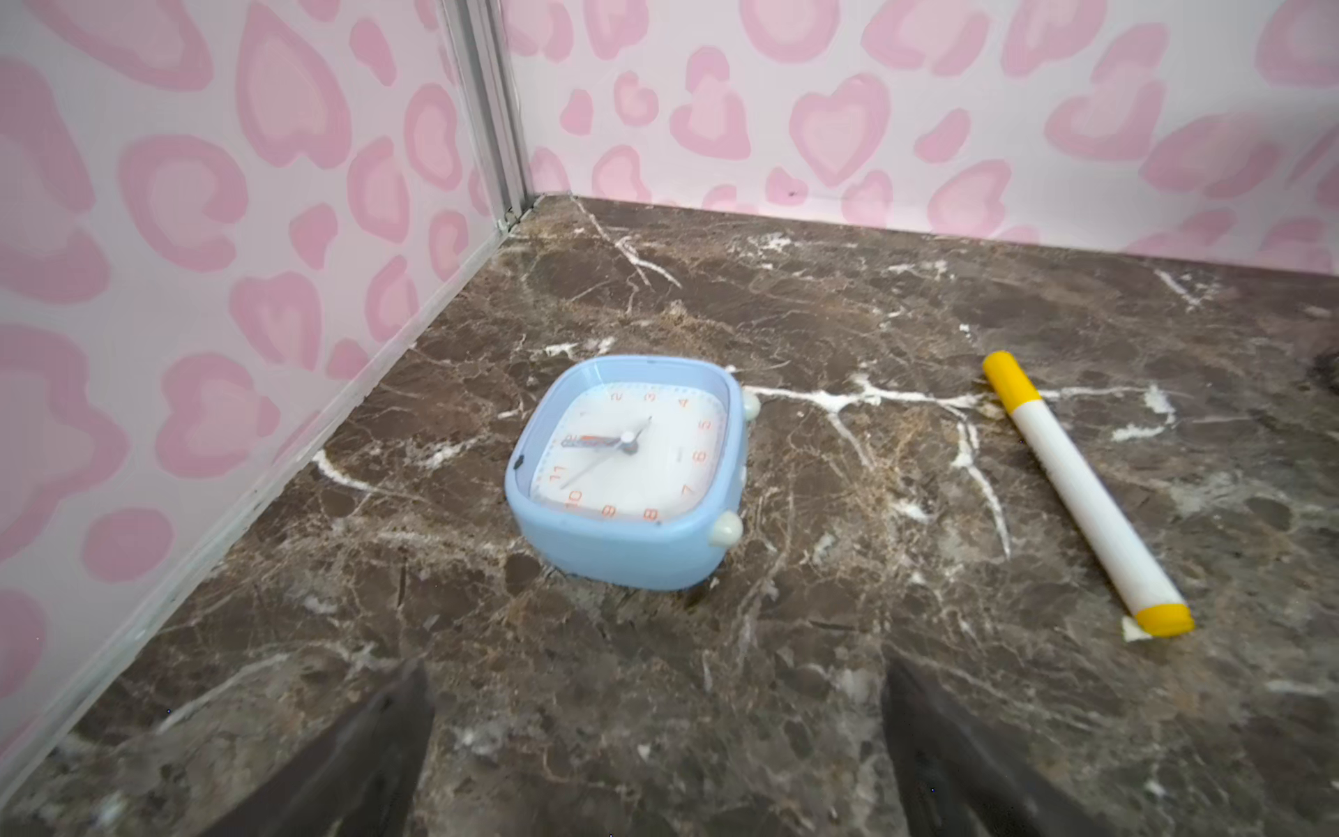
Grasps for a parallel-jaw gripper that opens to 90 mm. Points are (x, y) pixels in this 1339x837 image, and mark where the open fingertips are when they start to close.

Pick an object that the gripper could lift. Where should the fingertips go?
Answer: [[1011, 500], [1105, 460]]

